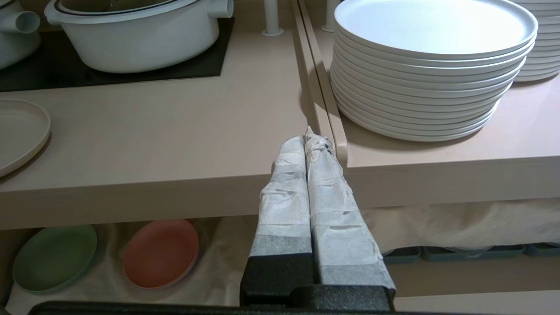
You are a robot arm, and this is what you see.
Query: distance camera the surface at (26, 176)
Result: Close to 36.7 cm.
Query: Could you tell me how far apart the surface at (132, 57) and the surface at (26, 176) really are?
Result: My estimate is 27.1 cm.
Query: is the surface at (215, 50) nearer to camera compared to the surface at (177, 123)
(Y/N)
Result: N
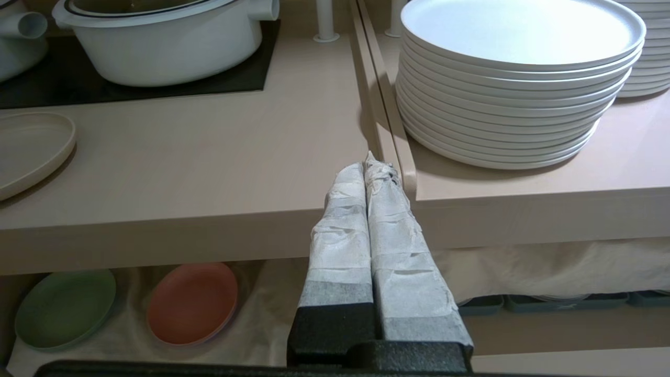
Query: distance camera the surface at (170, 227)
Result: Close to 35.6 cm.
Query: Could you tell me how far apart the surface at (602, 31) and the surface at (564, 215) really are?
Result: My estimate is 18.3 cm.
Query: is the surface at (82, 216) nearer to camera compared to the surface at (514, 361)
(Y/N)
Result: Y
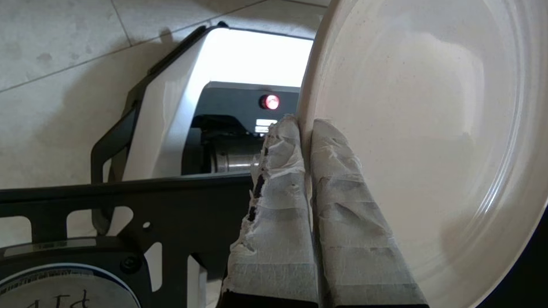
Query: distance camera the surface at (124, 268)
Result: Close to 20.2 cm.
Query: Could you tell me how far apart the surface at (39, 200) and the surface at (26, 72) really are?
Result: My estimate is 63.4 cm.
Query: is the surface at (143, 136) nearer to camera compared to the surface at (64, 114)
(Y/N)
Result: Y
